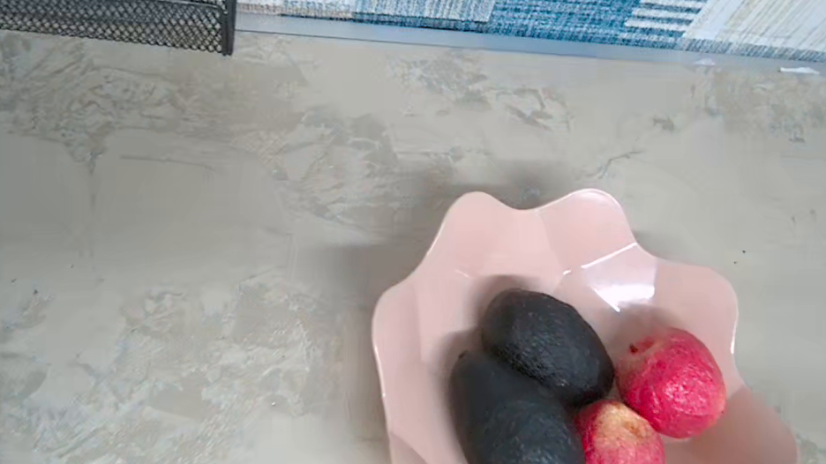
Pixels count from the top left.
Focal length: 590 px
**A puck slides from the red apple at <666, 370> horizontally toward the right border of the image. Will it go over the image's central vertical line?**
No

**Pulling the red apple at <666, 370> toward the side edge of the photo it's farthest from: right or left?**
Left

**The fruit bowl at <560, 249> never gets reached by a sideways scan starting at the image centre if the scan goes which way, right or left?**
Left

